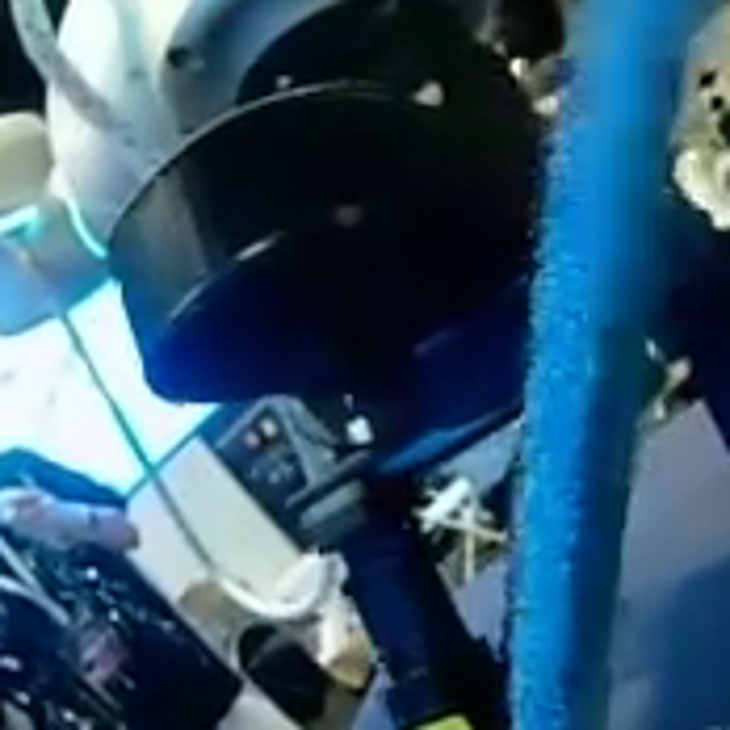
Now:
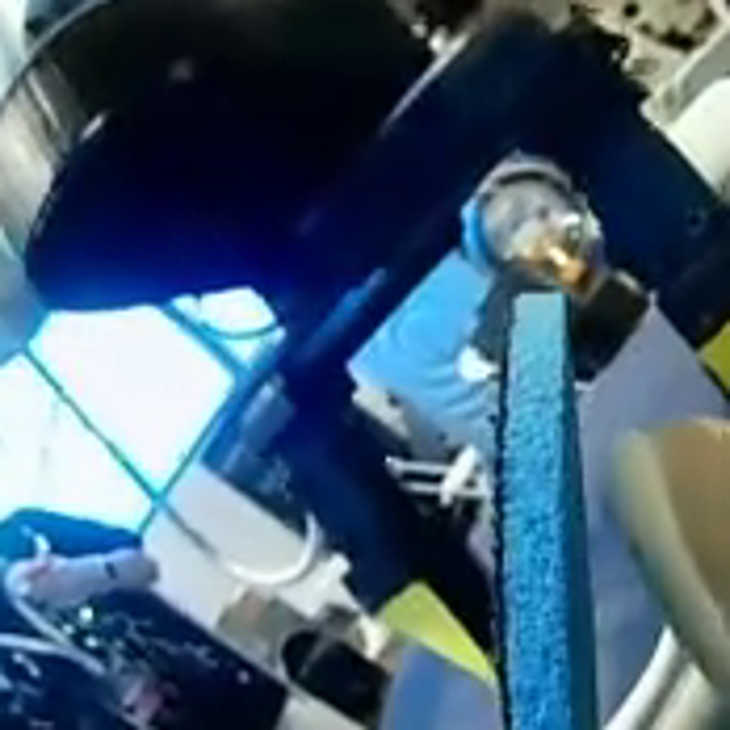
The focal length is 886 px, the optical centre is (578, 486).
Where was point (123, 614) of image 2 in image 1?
[97, 572]
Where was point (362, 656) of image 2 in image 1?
[314, 660]
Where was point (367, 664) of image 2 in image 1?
[317, 669]
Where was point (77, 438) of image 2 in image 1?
[85, 392]
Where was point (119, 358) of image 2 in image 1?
hidden
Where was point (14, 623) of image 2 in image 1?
out of view
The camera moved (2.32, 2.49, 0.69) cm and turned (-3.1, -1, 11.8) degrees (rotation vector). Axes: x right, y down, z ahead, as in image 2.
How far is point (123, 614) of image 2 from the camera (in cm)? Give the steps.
Match in image 1: (97, 572)
Lens distortion: too large to triangulate
Depth by eye ≈ 142.7 cm
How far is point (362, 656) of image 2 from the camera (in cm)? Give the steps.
Match in image 1: (314, 660)
Lens distortion: too large to triangulate
Depth by eye ≈ 386.7 cm
